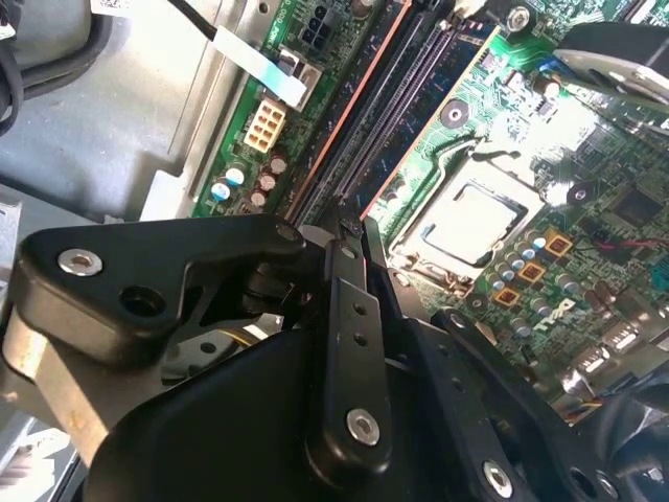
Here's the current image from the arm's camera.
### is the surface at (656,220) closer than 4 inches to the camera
No

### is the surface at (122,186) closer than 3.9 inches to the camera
No

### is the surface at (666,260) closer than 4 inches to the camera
No

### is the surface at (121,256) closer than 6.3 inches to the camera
Yes

